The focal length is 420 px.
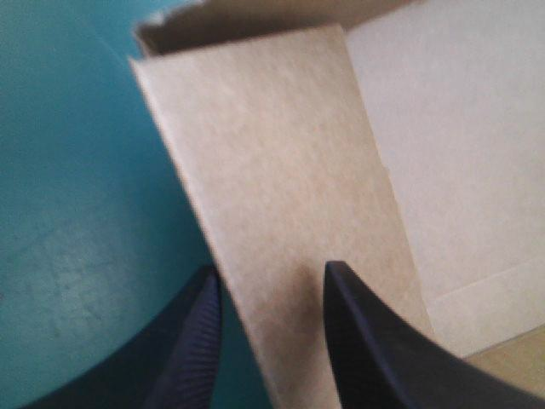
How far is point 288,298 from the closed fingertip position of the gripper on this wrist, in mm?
4

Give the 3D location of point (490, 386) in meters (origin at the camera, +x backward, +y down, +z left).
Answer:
(-0.062, 0.030, -0.033)

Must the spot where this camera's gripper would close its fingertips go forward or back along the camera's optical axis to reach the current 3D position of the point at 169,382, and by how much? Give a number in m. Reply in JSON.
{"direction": "back", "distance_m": 0.055}

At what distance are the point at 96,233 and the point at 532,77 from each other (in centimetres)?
23.1

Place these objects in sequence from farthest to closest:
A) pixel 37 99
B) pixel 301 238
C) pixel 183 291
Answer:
pixel 37 99 > pixel 301 238 > pixel 183 291

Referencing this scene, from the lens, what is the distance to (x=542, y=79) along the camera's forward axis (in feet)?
0.691

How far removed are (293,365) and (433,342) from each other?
5.3 cm

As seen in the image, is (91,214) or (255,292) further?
(91,214)

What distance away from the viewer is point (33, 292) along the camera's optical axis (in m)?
0.218

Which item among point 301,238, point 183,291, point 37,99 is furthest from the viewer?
point 37,99

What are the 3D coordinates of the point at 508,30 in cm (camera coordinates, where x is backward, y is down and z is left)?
(-20.7, -7.5, -11.7)

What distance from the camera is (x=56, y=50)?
20.2 cm

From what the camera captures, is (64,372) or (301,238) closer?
(301,238)

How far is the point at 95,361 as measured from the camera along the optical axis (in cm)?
22.3

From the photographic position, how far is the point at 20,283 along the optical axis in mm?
217

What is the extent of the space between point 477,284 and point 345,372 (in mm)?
157

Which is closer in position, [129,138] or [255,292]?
[255,292]

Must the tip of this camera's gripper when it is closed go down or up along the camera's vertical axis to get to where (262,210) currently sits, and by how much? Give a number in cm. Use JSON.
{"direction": "up", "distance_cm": 2.4}

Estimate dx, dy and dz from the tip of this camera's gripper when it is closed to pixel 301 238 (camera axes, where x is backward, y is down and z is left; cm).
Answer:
(-0.8, -1.5, -0.8)

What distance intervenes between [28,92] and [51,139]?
0.024 meters

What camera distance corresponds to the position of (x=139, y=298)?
220mm

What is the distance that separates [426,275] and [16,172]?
21.4 cm

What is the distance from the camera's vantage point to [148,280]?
21.9 cm

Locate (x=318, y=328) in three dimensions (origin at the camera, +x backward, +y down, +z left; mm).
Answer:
(-129, 44, -15)

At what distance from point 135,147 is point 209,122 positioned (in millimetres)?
115

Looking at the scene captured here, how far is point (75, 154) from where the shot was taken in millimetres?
210

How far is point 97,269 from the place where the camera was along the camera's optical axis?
8.56 inches
